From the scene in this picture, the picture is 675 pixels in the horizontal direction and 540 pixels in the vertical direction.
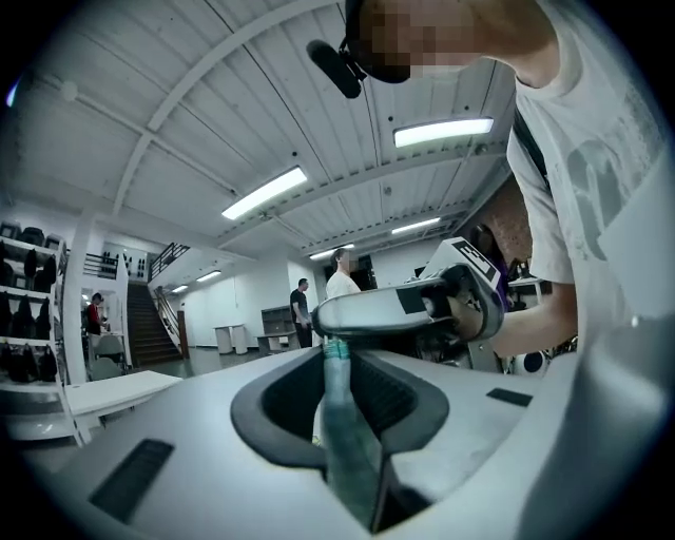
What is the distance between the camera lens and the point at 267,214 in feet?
7.29

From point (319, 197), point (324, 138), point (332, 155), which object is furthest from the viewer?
point (319, 197)

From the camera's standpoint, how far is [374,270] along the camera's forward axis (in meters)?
5.02

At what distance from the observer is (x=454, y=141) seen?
64.64 inches

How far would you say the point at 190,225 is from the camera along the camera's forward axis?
2324mm

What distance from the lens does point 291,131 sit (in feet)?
4.50

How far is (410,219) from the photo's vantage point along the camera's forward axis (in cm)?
389.5

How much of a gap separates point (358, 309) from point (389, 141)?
95.87 inches

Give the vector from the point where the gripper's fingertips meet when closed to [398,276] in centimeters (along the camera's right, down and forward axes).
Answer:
(194.4, 15.2, 471.6)

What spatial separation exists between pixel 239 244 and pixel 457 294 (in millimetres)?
4233

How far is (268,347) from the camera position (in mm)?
3518

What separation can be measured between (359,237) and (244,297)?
360.4cm

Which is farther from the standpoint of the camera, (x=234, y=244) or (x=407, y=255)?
(x=407, y=255)

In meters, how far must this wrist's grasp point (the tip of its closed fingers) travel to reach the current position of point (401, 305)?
0.05

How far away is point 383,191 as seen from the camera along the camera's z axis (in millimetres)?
2759

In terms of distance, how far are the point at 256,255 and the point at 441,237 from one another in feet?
18.66

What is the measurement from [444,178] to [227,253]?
4941mm

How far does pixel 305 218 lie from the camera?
3.24 meters

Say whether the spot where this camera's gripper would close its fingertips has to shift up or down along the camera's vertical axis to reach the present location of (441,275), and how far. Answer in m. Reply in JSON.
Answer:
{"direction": "up", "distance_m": 0.049}

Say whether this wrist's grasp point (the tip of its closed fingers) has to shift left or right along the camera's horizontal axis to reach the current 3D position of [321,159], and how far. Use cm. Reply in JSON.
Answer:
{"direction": "left", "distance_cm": 20.4}

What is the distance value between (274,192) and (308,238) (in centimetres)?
251.4

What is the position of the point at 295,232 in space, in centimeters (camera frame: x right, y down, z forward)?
(-94.0, -88.7, 362.5)

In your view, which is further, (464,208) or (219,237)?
(464,208)

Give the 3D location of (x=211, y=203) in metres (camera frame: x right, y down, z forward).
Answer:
(-1.967, -1.067, 2.041)

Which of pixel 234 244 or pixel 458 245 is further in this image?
pixel 234 244

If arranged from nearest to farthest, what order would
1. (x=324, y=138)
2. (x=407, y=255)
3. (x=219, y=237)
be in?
(x=324, y=138), (x=219, y=237), (x=407, y=255)

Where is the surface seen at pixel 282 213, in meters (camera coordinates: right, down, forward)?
(-0.905, -0.956, 2.527)
